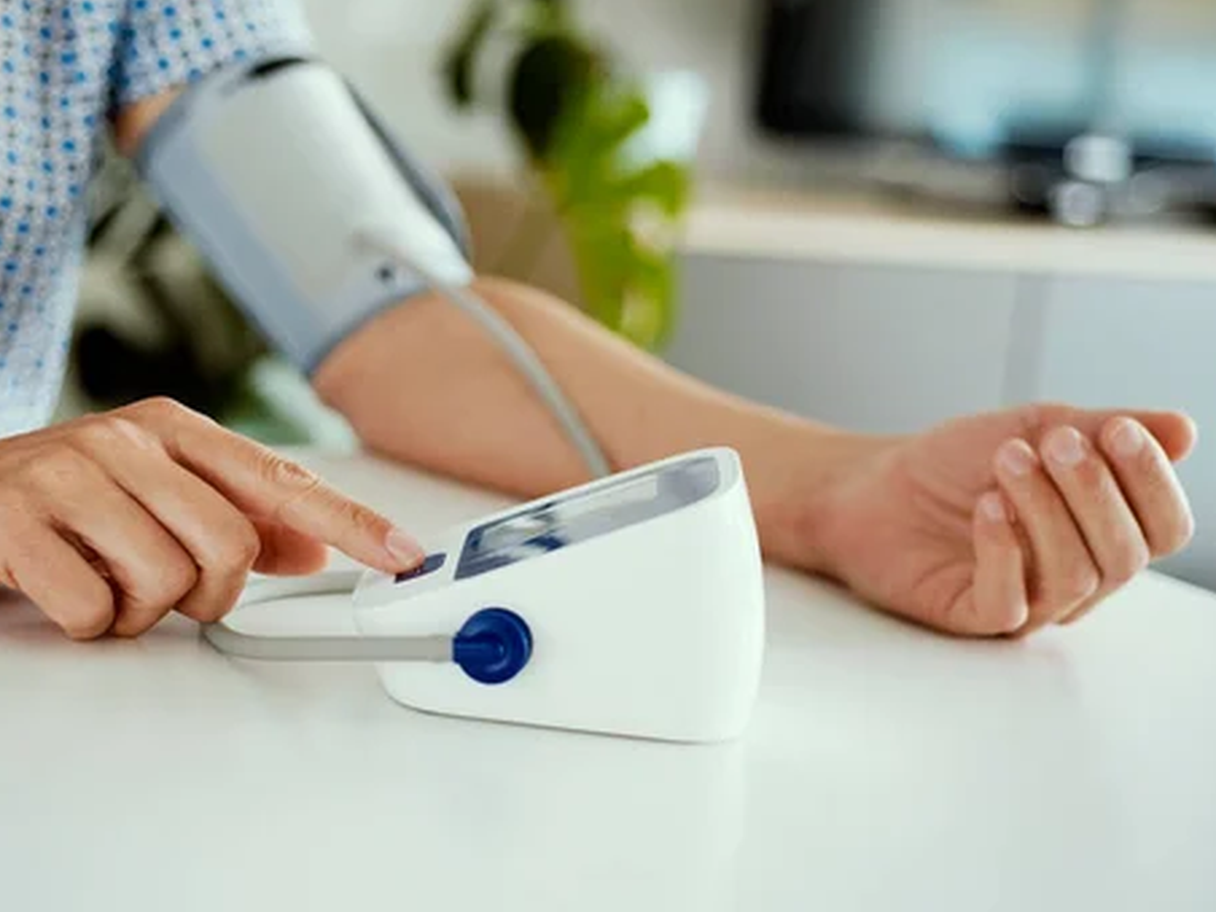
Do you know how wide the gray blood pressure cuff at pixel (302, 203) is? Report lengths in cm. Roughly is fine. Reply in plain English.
Side to side, the width of the gray blood pressure cuff at pixel (302, 203) is about 12 centimeters.

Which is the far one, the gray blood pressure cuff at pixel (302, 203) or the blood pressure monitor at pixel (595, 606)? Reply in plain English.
Between the gray blood pressure cuff at pixel (302, 203) and the blood pressure monitor at pixel (595, 606), the one lying at greater depth is the gray blood pressure cuff.

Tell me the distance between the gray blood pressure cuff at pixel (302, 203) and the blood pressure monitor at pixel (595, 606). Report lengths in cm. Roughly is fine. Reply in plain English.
The distance from the gray blood pressure cuff at pixel (302, 203) to the blood pressure monitor at pixel (595, 606) is 38 centimeters.

